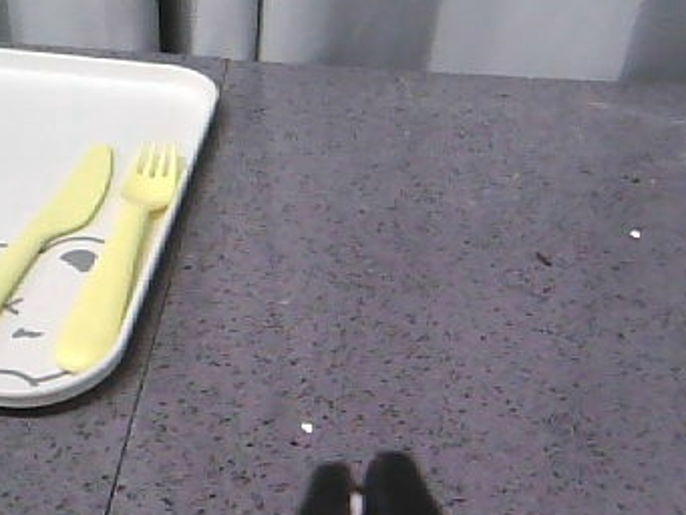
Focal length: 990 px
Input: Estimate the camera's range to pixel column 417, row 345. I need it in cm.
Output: 40.7 cm
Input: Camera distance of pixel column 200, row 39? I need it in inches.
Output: 24.2 in
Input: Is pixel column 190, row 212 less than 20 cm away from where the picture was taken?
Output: no
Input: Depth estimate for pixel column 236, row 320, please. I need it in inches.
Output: 16.2 in
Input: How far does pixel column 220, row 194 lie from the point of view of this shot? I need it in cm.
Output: 48.7 cm
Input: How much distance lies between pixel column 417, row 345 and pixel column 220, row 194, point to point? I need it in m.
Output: 0.139 m
